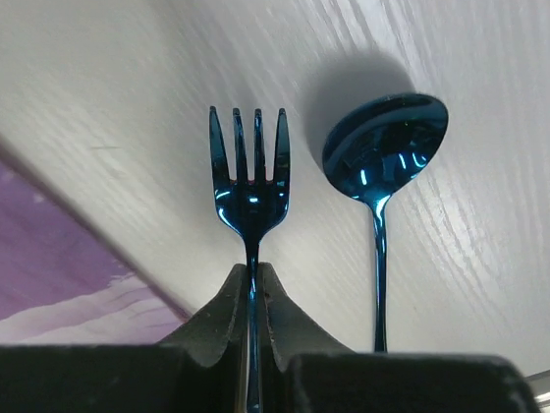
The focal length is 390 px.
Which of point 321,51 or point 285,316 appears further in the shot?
point 321,51

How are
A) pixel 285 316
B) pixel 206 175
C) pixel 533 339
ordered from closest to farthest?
pixel 285 316 → pixel 206 175 → pixel 533 339

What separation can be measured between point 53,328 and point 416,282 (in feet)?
0.605

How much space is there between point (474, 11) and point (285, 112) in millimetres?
66

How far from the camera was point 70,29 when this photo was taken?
113 millimetres

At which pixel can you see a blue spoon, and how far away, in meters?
(384, 154), 0.127 meters

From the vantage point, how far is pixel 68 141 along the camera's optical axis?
134mm

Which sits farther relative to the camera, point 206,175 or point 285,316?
point 206,175

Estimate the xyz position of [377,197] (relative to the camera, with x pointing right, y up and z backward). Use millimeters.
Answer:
(37, 3, -140)

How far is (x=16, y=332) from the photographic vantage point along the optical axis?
0.620 ft

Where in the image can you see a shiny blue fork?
(251,189)

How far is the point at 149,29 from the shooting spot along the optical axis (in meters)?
0.116

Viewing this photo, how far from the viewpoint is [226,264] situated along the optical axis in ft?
0.570

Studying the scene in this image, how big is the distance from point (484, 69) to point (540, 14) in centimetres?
2.0

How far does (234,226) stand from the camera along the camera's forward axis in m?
0.125

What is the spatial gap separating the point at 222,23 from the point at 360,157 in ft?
0.199

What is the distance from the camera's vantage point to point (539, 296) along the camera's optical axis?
8.06 inches

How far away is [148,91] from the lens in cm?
12.6

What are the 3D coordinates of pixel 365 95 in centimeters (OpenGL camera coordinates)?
(3.1, 3.8, -13.3)
